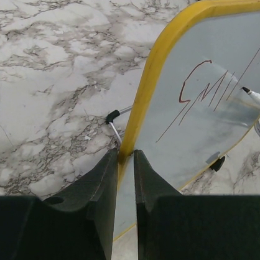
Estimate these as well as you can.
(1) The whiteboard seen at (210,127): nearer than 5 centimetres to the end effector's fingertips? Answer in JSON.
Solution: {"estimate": false}
